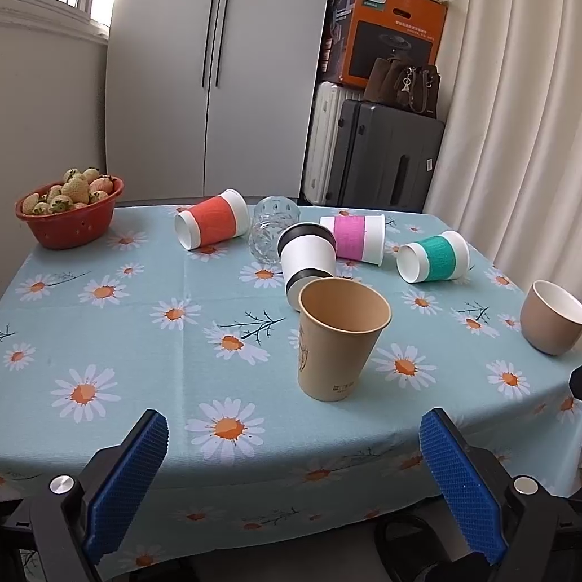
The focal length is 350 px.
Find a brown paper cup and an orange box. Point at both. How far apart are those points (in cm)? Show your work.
Brown paper cup: pixel (345, 316), depth: about 29.0 cm
Orange box: pixel (355, 33), depth: about 104.8 cm
Gap across the image: about 118.4 cm
Depth gap = 104.8 - 29.0 = 75.8 cm
Straight-line distance = sqrt(gap across the image^2 + depth gap^2) = sqrt(118.4^2 + 75.8^2) = 140.6 cm
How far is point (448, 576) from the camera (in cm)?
37.7
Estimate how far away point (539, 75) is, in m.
0.702
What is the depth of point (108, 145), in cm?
134.1
